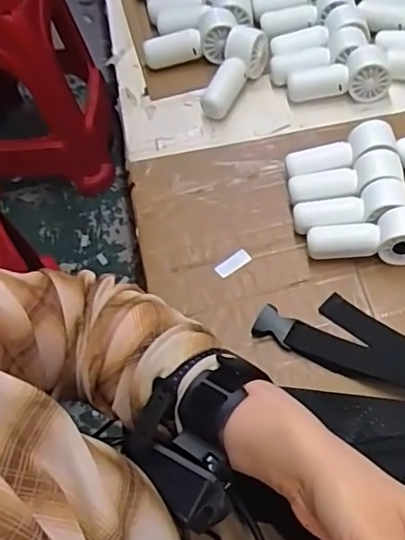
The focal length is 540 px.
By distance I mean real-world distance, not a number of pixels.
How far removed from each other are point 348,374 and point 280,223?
0.571 feet

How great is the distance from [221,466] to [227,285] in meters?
0.23

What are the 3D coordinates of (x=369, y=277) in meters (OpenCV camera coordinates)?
(0.160, 0.008, 0.505)

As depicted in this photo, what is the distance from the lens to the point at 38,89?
1381 millimetres

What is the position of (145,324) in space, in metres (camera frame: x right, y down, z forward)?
(-0.035, 0.037, 0.360)

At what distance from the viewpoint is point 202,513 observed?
28.6cm

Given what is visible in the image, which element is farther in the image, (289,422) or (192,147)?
(192,147)

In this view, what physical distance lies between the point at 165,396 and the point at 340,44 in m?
0.47

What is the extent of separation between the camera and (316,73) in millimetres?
625

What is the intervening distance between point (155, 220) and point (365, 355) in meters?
0.26

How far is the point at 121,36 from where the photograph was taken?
2.382 feet

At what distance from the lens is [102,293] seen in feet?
1.26

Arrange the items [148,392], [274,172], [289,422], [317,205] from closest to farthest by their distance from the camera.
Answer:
1. [289,422]
2. [148,392]
3. [317,205]
4. [274,172]

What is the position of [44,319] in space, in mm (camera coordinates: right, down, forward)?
(-93, 33, 348)

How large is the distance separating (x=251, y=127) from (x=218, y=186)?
87mm

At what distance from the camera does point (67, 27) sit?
1569 millimetres

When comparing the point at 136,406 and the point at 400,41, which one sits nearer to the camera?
the point at 136,406

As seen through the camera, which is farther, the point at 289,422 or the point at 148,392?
the point at 148,392

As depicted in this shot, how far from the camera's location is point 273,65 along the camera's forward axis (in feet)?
2.14

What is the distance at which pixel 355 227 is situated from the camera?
501mm

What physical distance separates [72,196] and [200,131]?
3.209 ft

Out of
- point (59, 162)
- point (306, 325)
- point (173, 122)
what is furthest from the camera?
point (59, 162)

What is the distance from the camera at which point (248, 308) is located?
0.50 m
